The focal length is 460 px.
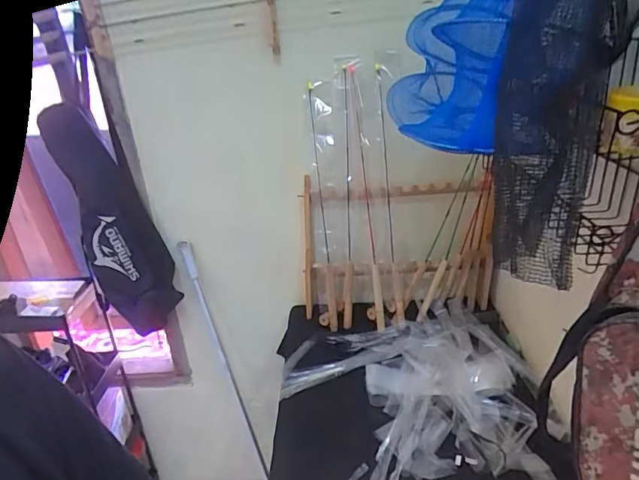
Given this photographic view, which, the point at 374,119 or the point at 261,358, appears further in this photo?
the point at 261,358

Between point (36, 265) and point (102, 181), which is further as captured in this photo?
point (36, 265)

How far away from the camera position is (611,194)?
660 mm

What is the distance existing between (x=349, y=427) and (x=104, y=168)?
796 millimetres

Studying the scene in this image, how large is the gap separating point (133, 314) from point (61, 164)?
1.288 ft

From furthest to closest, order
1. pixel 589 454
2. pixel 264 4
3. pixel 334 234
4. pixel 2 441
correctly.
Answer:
pixel 334 234, pixel 264 4, pixel 589 454, pixel 2 441

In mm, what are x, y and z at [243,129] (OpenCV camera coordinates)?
(-185, -267, 1114)

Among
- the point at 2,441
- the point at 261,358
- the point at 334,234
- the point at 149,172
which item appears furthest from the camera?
the point at 261,358

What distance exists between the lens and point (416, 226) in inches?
47.06

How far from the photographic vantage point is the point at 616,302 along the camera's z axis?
0.430m

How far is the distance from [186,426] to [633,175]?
4.810 feet

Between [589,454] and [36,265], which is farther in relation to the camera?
[36,265]

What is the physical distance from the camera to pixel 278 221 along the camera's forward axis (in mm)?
1186

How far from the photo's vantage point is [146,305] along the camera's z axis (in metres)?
1.135

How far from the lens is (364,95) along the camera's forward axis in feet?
3.224

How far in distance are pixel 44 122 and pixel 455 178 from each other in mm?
954

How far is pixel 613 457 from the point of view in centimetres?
43.1

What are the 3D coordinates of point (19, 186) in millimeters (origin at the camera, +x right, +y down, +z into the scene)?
(-842, -151, 1292)

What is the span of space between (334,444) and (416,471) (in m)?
0.156

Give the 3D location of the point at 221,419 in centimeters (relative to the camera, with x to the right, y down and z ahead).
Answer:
(-33.0, 60.3, 154.5)

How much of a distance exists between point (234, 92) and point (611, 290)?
2.836 ft

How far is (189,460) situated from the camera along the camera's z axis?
1.564 metres

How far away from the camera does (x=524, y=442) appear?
79.8 centimetres
